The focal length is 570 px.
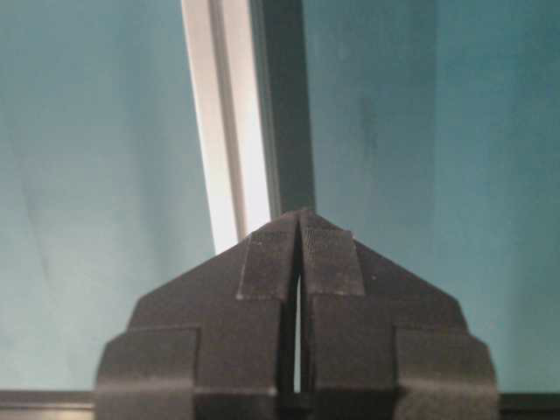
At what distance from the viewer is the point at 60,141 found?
32.4 centimetres

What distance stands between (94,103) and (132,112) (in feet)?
0.07

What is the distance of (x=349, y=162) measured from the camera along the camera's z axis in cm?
32.3

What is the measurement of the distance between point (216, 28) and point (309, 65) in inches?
2.53

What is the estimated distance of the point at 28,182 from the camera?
33.5cm

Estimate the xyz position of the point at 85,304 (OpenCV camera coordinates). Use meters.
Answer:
(-0.123, 0.056, 0.365)

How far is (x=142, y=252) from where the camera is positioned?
0.35 m

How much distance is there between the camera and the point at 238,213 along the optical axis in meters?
0.29

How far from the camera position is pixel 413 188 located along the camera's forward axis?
1.072 ft

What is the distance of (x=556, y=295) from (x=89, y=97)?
298 millimetres

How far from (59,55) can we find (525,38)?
0.804 ft

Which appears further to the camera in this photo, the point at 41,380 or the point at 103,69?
the point at 41,380

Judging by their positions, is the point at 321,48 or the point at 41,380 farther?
the point at 41,380

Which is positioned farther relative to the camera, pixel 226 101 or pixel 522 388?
pixel 522 388

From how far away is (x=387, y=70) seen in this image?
0.991 ft

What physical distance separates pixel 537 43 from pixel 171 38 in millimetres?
190

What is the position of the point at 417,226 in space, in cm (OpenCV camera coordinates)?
(8.3, 0.5, 33.5)

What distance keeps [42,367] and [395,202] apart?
0.847 feet

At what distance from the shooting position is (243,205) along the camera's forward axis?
29.0 centimetres

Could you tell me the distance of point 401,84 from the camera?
0.30 m

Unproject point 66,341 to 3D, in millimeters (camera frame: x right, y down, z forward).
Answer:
(-139, 82, 376)
